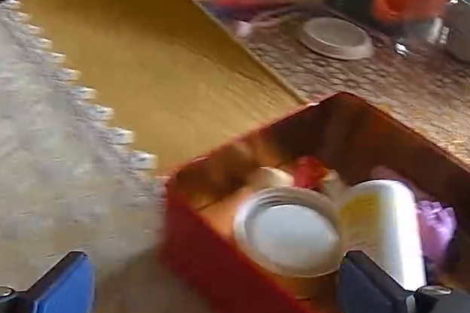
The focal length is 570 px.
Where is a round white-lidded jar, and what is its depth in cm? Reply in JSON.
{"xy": [288, 232], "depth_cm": 34.8}
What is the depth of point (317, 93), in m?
0.544
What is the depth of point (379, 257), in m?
0.289
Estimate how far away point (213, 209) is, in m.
0.385
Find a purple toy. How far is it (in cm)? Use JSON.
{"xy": [437, 223], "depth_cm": 32.9}
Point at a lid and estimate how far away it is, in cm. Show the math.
Pixel: (337, 36)
Endpoints: (298, 30), (374, 47)
Apparent span = sqrt((374 - 298)^2 + (47 - 30)^2) = 78 px
Real span ≈ 8.8 cm
Distance from the camera = focal length * real span / apparent span = 570 * 8.8 / 78 = 64.3 cm
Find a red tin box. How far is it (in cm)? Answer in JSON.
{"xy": [267, 307], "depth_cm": 28.2}
